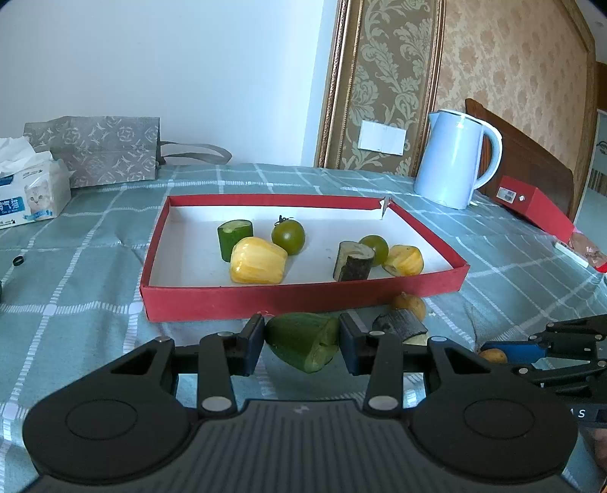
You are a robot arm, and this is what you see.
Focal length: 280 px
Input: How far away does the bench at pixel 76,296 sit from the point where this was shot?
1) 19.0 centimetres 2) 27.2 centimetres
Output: 1
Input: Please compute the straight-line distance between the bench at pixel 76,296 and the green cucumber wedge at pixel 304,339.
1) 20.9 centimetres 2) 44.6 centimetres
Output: 1
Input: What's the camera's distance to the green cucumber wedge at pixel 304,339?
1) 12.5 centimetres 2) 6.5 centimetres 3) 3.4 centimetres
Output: 1
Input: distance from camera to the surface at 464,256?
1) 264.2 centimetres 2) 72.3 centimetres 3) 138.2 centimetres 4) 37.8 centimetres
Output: 4
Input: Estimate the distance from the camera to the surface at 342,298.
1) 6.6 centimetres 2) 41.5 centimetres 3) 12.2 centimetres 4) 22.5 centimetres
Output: 4
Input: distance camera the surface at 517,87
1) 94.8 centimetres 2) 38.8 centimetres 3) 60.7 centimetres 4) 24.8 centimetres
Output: 1
